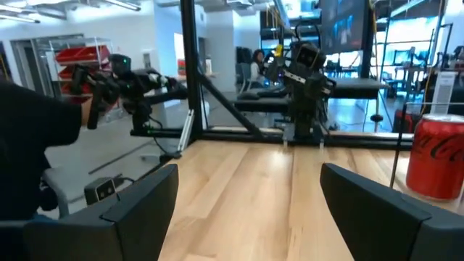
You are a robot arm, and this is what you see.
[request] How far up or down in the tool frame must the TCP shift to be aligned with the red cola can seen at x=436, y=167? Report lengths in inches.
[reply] Down 4.4 inches
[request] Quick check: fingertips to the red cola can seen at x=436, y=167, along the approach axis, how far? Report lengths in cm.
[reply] Roughly 20.4 centimeters
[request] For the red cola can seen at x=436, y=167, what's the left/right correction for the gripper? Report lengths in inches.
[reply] Right 11.3 inches
